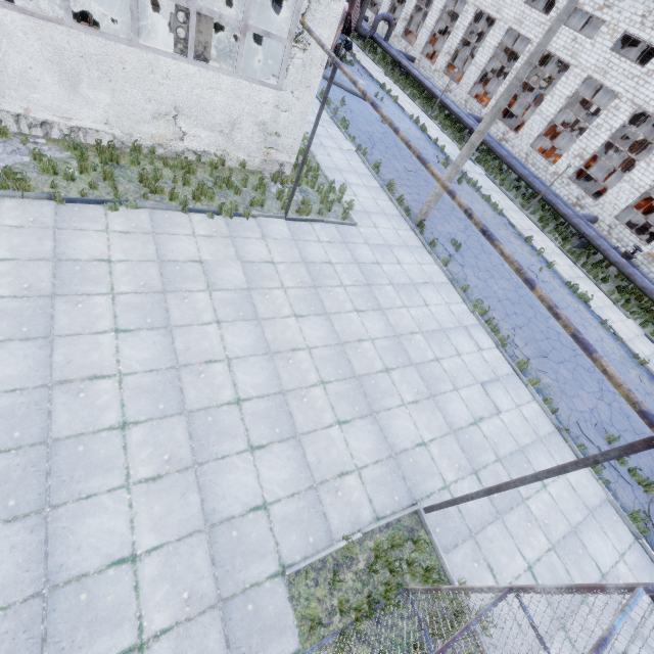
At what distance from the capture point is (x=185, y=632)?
448 cm

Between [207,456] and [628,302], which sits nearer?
[207,456]

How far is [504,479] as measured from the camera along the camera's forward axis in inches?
317

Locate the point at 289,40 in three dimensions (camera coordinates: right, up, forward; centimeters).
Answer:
(-107, 822, 938)

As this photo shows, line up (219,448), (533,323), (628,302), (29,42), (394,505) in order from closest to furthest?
(219,448), (394,505), (29,42), (533,323), (628,302)

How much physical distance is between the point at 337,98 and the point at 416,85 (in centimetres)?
1620

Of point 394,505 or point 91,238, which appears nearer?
point 394,505

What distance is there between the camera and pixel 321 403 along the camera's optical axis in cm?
740

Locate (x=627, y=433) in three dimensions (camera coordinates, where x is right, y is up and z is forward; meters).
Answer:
(10.32, -3.66, 11.21)

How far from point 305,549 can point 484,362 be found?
7.85m

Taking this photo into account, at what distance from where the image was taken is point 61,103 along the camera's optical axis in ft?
28.4

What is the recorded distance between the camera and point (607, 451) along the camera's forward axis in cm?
399

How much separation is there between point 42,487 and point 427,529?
21.7ft

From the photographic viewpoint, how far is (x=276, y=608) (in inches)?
197

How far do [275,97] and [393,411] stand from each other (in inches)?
403

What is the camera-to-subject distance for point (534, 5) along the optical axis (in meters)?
41.6

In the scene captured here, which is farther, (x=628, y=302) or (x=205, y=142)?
(x=628, y=302)

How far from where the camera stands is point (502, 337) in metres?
11.4

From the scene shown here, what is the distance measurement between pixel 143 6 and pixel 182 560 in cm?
2523

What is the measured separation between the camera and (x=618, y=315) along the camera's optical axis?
1727 cm

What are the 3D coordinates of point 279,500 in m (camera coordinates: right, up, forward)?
(-0.86, -3.12, 5.89)

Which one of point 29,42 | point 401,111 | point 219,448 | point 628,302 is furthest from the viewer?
point 401,111

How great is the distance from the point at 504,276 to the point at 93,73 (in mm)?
16004
